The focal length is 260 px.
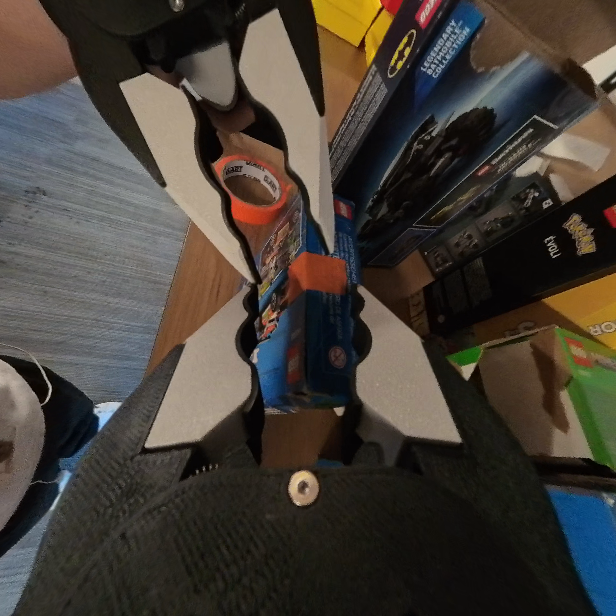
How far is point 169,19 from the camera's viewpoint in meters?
0.099

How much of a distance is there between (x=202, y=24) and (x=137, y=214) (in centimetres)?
178.7

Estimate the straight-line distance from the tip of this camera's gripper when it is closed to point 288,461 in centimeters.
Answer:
19.2

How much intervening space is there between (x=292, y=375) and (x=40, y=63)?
0.274 m

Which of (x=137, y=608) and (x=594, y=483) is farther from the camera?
(x=594, y=483)

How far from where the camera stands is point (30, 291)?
1.181 metres

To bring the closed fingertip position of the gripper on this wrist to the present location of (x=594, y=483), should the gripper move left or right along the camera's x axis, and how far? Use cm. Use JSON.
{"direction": "right", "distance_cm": 14.2}

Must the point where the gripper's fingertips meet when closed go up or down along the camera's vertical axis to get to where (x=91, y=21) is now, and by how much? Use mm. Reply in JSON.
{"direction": "up", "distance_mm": 97}

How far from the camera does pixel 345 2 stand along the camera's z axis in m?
0.690

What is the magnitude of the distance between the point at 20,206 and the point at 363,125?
6.192 ft

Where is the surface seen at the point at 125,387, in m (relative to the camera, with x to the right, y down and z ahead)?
(-0.833, 0.365, 1.182)

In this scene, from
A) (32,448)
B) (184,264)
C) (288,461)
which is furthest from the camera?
(32,448)

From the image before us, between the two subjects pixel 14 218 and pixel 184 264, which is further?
pixel 14 218

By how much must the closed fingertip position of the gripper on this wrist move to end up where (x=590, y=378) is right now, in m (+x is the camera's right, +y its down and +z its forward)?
(0.193, 0.061, 0.022)

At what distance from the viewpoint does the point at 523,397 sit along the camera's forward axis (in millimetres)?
185

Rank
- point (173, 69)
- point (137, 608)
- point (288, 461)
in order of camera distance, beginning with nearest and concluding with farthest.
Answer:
point (137, 608), point (173, 69), point (288, 461)

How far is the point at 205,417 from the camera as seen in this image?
0.067 meters

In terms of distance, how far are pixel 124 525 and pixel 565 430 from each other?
9.06 inches

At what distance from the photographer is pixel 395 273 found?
430 mm

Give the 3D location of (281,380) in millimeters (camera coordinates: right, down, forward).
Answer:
(-14, 38, 137)

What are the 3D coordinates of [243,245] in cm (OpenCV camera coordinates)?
(-3.3, -3.2, 13.4)

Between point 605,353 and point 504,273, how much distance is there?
0.369 ft

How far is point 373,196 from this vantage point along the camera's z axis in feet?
0.849

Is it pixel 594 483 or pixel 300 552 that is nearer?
pixel 300 552

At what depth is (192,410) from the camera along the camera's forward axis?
0.069 metres

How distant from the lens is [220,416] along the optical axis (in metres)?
0.067

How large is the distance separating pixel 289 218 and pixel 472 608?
0.198 m
